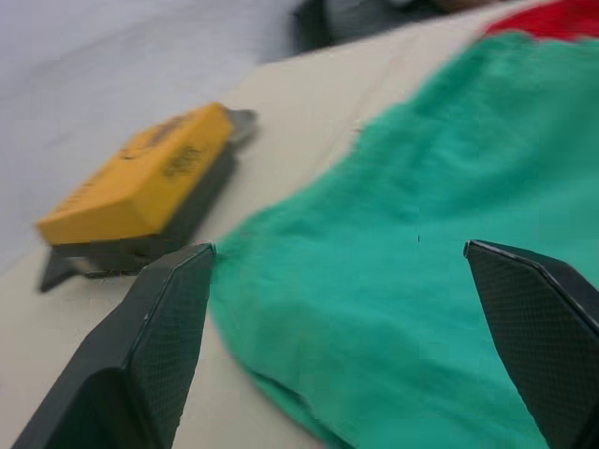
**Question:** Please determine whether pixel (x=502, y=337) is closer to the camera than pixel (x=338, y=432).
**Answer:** Yes.

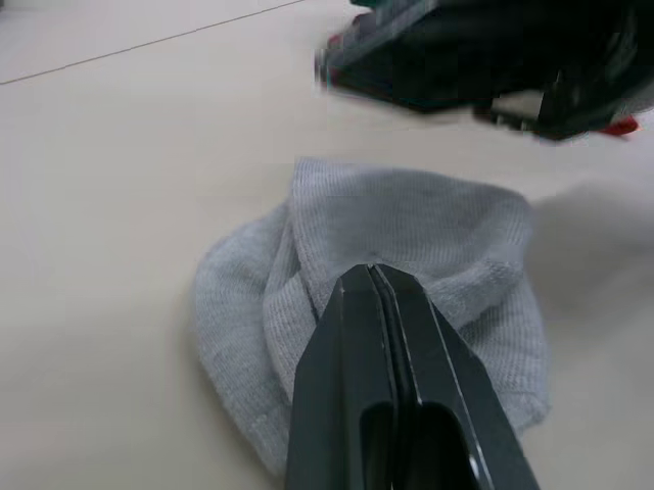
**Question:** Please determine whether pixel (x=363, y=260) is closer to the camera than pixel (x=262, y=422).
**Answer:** No.

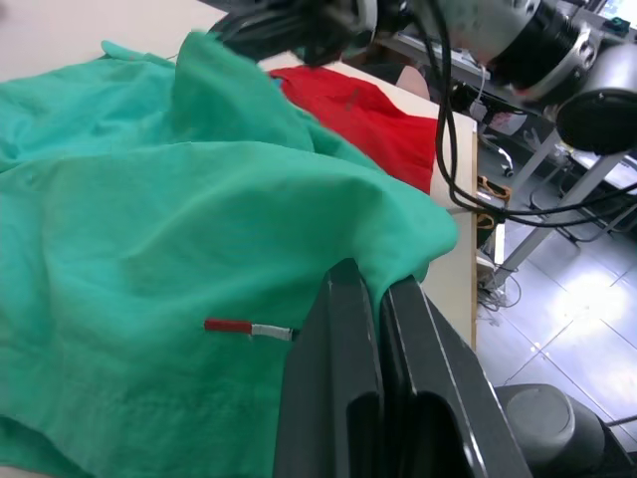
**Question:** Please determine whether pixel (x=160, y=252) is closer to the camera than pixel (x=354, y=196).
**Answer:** No.

